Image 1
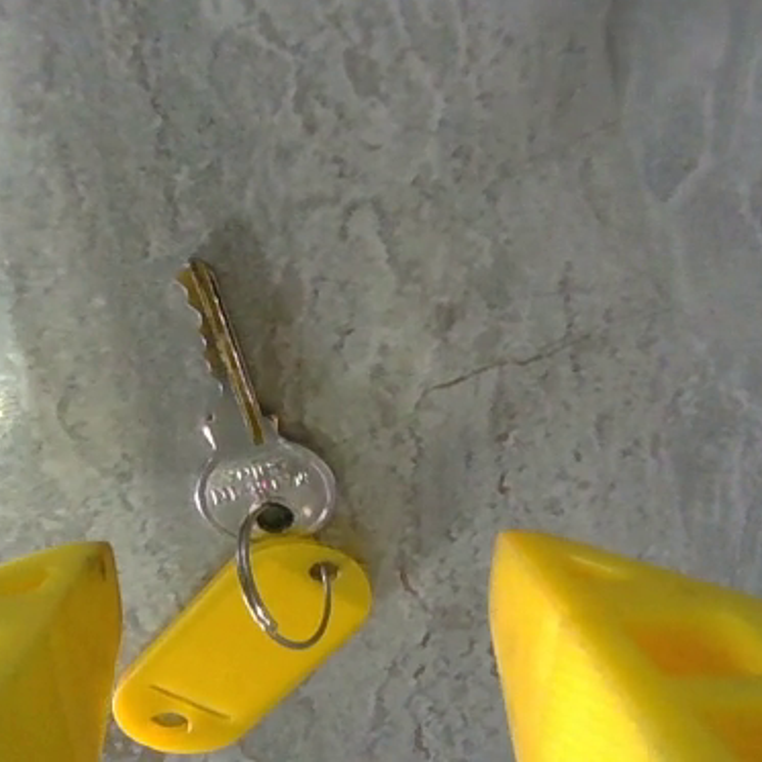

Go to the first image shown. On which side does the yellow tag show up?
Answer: left
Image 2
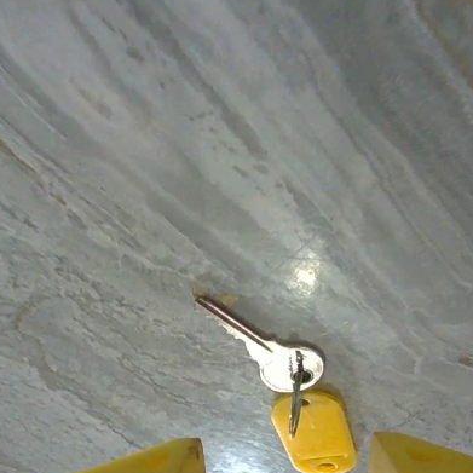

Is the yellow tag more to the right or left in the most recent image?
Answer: right
